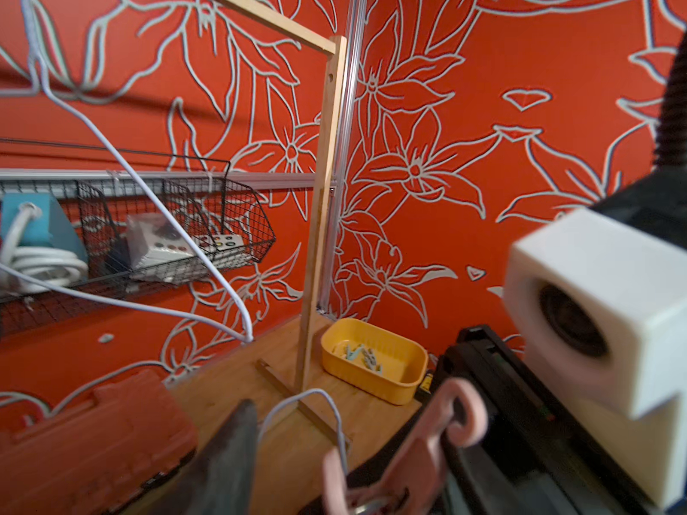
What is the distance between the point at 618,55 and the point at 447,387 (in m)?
0.720

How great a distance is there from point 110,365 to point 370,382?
49.5 centimetres

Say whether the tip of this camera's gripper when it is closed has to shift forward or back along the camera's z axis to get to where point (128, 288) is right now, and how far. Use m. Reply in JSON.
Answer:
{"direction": "forward", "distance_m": 0.289}

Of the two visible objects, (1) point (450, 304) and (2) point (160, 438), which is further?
(1) point (450, 304)

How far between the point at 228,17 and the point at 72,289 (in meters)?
0.475

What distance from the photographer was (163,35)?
0.429 metres

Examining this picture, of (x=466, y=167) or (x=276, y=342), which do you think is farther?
(x=276, y=342)

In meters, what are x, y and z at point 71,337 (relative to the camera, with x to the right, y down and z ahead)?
(-0.429, 0.118, 0.461)

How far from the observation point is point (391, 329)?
2.918 ft

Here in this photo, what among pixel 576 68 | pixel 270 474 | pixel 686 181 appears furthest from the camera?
pixel 576 68

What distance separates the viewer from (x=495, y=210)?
0.660 metres

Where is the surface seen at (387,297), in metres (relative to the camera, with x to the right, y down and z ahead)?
(0.135, 0.112, 0.878)

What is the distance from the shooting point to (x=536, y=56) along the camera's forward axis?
0.564 m

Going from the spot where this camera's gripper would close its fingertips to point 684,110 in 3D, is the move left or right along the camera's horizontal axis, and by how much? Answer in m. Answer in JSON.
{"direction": "right", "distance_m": 0.083}

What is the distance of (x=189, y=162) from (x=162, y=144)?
5.1 cm

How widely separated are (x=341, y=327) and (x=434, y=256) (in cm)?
30.6

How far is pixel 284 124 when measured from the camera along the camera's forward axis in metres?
0.664

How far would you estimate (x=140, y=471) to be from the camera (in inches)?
15.71

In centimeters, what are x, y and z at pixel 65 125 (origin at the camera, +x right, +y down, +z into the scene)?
(-36.5, -16.2, 37.6)

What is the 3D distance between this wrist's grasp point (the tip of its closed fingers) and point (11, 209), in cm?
34.7

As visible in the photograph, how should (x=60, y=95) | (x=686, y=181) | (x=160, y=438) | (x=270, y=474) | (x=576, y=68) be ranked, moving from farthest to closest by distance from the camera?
(x=576, y=68), (x=270, y=474), (x=160, y=438), (x=60, y=95), (x=686, y=181)

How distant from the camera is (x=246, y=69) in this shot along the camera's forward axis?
0.549 meters

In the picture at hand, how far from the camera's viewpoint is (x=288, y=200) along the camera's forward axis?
75.4cm

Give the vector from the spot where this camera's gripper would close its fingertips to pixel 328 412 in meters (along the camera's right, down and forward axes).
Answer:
(-0.031, 0.247, 0.500)

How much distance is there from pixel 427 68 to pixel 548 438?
30.38 inches

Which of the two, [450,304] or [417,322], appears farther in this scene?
[417,322]

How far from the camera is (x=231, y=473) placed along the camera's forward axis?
7.6 centimetres
